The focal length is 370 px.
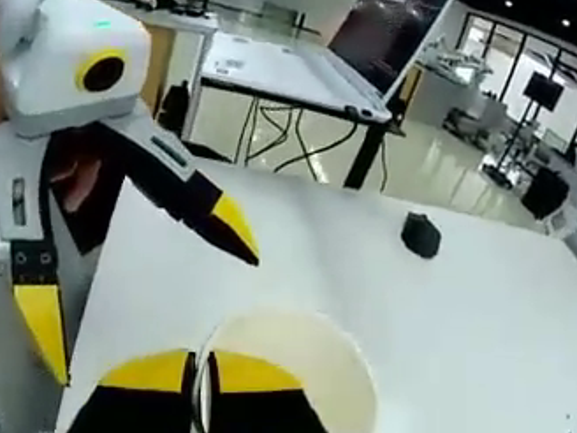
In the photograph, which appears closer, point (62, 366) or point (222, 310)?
point (62, 366)

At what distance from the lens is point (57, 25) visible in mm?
122

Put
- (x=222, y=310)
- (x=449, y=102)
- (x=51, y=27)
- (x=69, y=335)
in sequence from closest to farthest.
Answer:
(x=51, y=27)
(x=69, y=335)
(x=222, y=310)
(x=449, y=102)

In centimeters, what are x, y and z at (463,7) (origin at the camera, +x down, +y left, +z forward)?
(-310.6, -303.8, 482.5)

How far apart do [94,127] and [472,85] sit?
5592 millimetres

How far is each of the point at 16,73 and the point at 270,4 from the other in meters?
6.178

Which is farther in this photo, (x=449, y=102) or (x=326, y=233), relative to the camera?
(x=449, y=102)

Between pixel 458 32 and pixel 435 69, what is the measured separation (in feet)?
4.192

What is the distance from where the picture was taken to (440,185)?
3.145 metres

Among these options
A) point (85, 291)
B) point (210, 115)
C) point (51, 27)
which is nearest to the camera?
point (51, 27)

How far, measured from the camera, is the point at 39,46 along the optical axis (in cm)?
12.3

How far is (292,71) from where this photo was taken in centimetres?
55.0

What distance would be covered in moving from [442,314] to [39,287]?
46.7 cm

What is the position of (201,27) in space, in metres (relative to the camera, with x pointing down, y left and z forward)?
(-0.877, 0.374, 1.530)

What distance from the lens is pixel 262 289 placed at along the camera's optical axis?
381 mm

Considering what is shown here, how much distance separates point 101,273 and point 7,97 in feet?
0.695

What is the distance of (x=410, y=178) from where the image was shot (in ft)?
9.763

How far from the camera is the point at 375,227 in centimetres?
57.0

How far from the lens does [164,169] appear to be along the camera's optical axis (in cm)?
21.3

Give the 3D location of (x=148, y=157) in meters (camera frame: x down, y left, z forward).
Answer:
(-0.035, 0.083, 0.209)

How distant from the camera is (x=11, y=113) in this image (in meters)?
0.139

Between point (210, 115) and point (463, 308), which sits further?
point (210, 115)

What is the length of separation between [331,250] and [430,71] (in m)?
4.706
